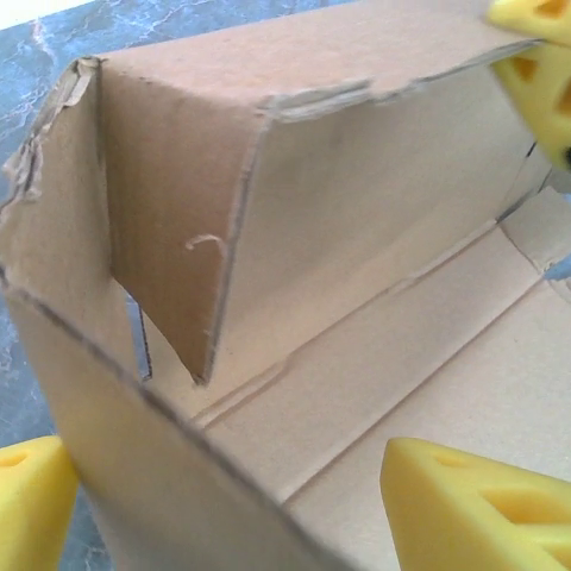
> Say the move that gets the fingers lined up with the box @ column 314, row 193.
right: 3.1 cm, up: 2.8 cm
> how far in front of the tool tip is the box, along the approach
approx. 10.1 cm
